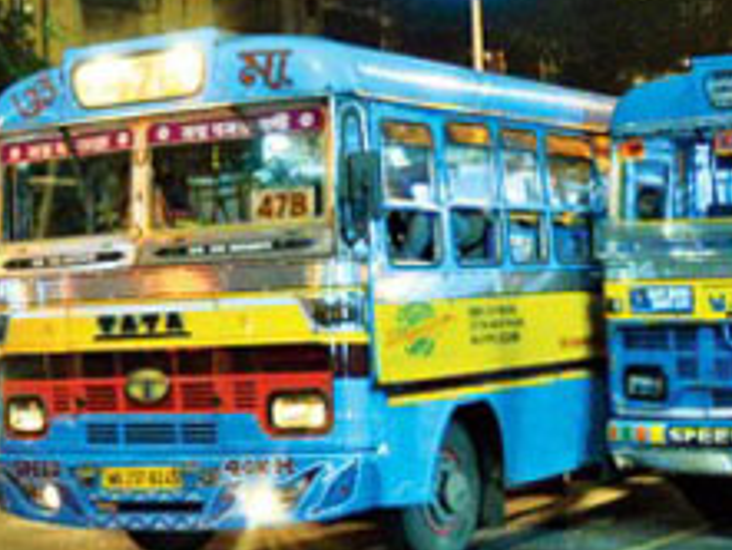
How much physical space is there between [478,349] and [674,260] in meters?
1.60

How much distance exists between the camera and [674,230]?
11558 millimetres

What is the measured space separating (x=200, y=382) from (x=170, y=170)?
1336mm

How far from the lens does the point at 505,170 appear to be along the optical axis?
37.9ft

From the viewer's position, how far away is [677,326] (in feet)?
37.4

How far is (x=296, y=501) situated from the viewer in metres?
9.49

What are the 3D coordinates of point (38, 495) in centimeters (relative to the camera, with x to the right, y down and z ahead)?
(-204, 137, 1028)

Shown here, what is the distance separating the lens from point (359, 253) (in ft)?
31.6

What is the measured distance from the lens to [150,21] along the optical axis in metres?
31.0

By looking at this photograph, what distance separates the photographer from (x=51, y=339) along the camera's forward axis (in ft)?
33.7

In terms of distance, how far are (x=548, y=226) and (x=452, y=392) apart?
2.00 metres

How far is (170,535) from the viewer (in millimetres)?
11203

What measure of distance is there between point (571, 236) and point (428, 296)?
2.38m

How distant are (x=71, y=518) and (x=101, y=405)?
719 millimetres

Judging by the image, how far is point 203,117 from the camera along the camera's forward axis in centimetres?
998

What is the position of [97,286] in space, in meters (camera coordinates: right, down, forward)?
(-1.64, 0.07, 10.14)

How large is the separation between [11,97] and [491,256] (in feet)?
11.0

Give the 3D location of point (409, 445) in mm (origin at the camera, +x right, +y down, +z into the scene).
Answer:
(261, 1036, 10051)
